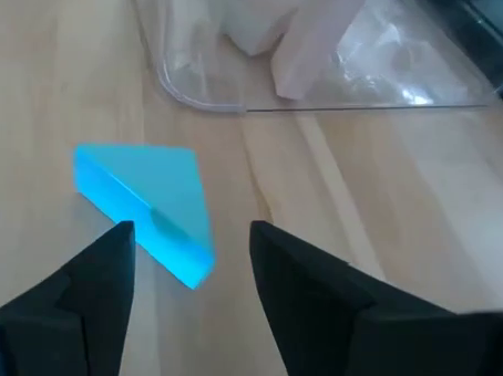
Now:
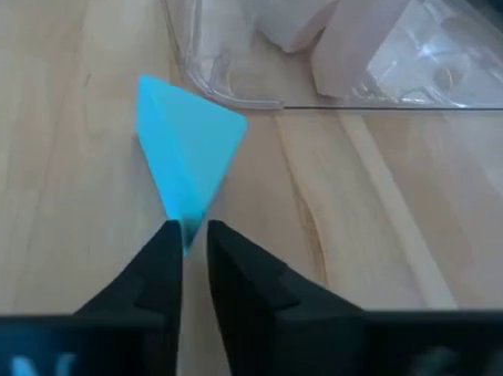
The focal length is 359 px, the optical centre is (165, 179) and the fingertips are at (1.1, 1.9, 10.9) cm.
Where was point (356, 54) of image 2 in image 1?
[311, 59]
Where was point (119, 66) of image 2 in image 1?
[94, 73]
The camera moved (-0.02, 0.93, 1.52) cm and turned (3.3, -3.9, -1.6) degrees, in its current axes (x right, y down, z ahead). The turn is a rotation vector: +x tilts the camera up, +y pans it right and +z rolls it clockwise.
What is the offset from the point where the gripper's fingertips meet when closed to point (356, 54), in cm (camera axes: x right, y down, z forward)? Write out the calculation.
In image 1: (311, 59)
Lens distortion: small
With the camera's turn undone = (311, 59) rotated by (-3.3, 3.9, 1.6) degrees = (341, 83)
Shift in y = 83 − 54 = 29 px
Pixels from centre = 83 − 179 = -96 px
Depth = (focal length × move down − pixels from centre × move ahead) / shift = (359 × 0.93 − (-96) × 1.52) / 29 = (333.87 − (-145.92)) / 29 = 479.79 / 29 = 16.5 cm
Right of the camera = (x − centre x) × depth / focal length = (356 − 165) × 16.5 / 359 = 8.8 cm
Down from the camera = (y − centre y) × depth / focal length = (54 − 179) × 16.5 / 359 = -5.7 cm
Offset = (right, down, depth) − fingertips = (8.8, -5.7, 16.5) − (1.1, 1.9, 10.9) = (7.7, -7.6, 5.6) cm
Between the fingers? no
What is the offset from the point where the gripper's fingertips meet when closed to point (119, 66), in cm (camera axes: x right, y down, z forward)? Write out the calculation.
In image 1: (94, 73)
Lens distortion: small
With the camera's turn undone = (94, 73) rotated by (-3.3, 3.9, 1.6) degrees = (123, 95)
Shift in y = 95 − 66 = 29 px
Pixels from centre = 95 − 179 = -84 px
Depth = (focal length × move down − pixels from centre × move ahead) / shift = (359 × 0.93 − (-84) × 1.52) / 29 = (333.87 − (-127.68)) / 29 = 461.55 / 29 = 15.9 cm
Right of the camera = (x − centre x) × depth / focal length = (119 − 165) × 15.9 / 359 = -2.0 cm
Down from the camera = (y − centre y) × depth / focal length = (66 − 179) × 15.9 / 359 = -5.0 cm
Offset = (right, down, depth) − fingertips = (-2.0, -5.0, 15.9) − (1.1, 1.9, 10.9) = (-3.1, -6.9, 5.0) cm
Between the fingers? no
